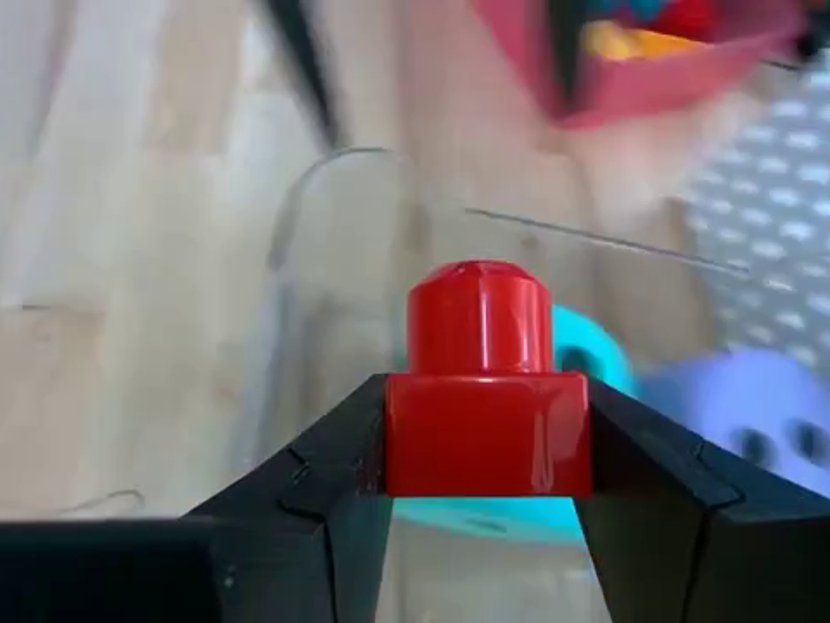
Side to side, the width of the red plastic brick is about 3.1 centimeters.
